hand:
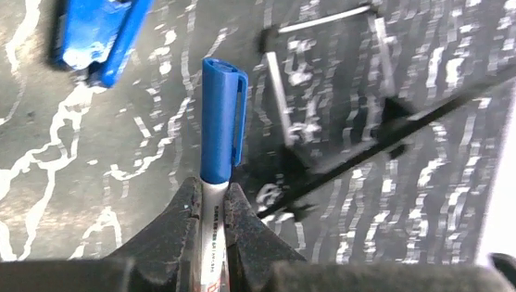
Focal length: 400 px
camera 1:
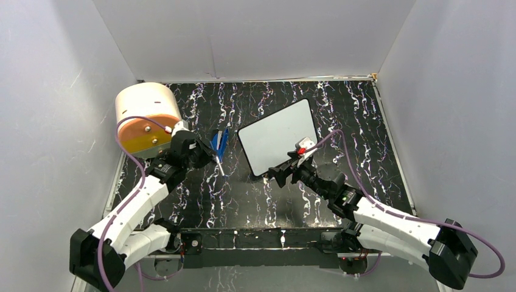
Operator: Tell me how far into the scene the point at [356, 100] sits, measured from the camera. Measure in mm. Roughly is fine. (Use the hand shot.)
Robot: Around 431 millimeters.
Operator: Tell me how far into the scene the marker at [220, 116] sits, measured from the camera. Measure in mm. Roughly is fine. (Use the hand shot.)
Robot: 127 millimeters from the camera.
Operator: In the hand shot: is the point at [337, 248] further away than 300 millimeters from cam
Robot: Yes.
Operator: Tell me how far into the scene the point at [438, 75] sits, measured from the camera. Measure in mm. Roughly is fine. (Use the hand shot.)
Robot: Roughly 541 millimeters.
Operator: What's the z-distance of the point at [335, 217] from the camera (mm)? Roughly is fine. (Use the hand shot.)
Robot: 437 millimeters.
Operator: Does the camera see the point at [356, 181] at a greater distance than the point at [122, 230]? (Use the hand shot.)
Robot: Yes.
